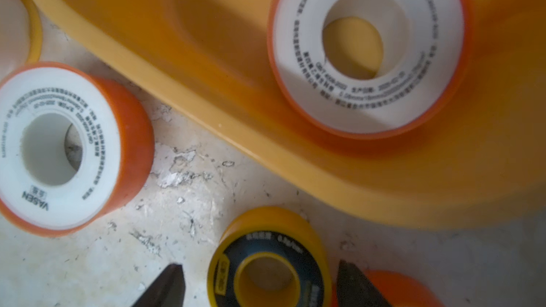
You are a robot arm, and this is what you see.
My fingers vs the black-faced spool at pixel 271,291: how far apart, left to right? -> 0.9 cm right
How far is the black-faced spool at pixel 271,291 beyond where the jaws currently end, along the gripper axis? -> 1.2 cm
